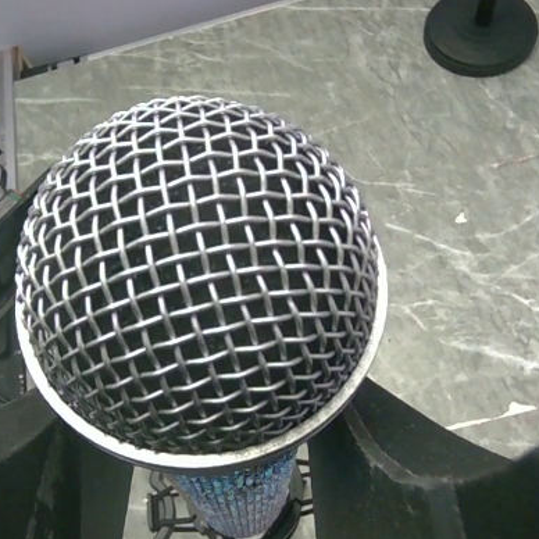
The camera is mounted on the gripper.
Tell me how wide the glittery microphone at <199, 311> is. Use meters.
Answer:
about 0.052 meters
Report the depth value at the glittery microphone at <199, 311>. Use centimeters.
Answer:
about 7.3 centimeters
